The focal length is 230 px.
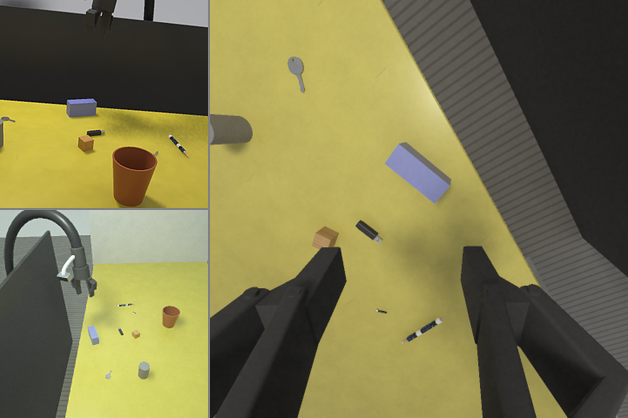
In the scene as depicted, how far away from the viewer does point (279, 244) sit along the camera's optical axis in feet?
1.407

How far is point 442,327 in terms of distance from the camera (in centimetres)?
42.9

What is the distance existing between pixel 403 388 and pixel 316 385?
0.221 m

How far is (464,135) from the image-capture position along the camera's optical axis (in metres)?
1.183

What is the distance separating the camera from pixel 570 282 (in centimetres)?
135.0

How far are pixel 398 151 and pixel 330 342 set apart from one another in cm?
44.6

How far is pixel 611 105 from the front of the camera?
0.478 m

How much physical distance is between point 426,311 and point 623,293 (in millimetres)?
1541

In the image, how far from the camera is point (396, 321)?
0.442 metres

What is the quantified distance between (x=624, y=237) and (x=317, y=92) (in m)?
0.978

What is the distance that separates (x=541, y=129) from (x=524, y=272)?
33.39 inches

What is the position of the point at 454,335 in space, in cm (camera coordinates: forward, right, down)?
(43.0, 7.0, 24.3)

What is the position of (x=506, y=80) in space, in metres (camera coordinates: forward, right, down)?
(1.071, 0.422, -0.617)

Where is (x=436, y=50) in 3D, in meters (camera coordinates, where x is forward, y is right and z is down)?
(1.083, 0.088, -0.759)

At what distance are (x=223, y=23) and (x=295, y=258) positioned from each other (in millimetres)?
367

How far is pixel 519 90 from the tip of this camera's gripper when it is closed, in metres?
1.126

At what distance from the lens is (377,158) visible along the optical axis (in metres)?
0.343

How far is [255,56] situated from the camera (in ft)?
1.069

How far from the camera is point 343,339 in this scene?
485 millimetres
